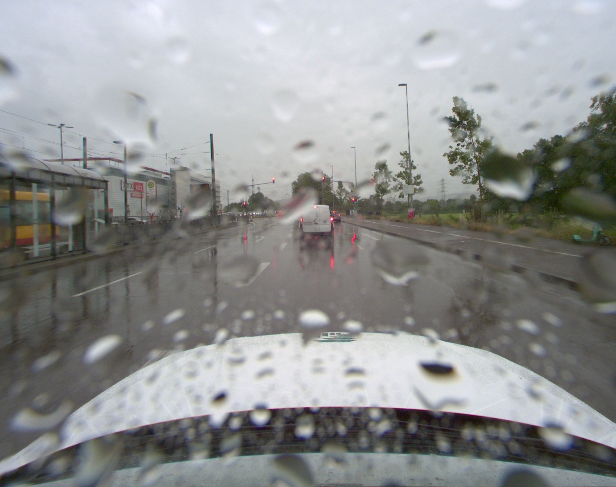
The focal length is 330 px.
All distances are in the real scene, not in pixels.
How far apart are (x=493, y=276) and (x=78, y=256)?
41.5 feet

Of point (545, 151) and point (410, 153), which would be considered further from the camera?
point (545, 151)

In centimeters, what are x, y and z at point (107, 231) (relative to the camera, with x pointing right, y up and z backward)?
(-790, 54, -1335)

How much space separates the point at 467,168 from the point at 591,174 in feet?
92.2

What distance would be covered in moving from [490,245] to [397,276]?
5.80 m

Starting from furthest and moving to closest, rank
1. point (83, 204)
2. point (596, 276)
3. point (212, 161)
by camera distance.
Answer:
point (212, 161)
point (83, 204)
point (596, 276)

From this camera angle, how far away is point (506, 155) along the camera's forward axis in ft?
59.1

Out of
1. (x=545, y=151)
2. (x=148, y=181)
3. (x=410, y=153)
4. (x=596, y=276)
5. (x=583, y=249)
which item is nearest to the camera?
(x=596, y=276)

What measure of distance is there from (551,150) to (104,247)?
55190 mm

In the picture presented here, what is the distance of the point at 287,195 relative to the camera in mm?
15790

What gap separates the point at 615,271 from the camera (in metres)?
6.29

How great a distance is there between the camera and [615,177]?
34856 mm

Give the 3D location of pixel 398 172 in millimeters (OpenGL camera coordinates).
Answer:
(9485, 7386, -32923)

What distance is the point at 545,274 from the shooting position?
671 cm

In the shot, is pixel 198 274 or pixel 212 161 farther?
pixel 212 161

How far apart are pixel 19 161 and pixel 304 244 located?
10548 mm

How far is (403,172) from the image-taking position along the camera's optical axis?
1261 inches

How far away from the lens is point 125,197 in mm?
14795

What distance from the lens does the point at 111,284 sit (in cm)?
739

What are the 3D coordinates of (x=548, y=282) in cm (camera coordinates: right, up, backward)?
(483, -75, -638)

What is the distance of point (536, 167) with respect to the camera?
4417 cm

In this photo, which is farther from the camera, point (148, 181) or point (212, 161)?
point (212, 161)

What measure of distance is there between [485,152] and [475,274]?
14.1 meters
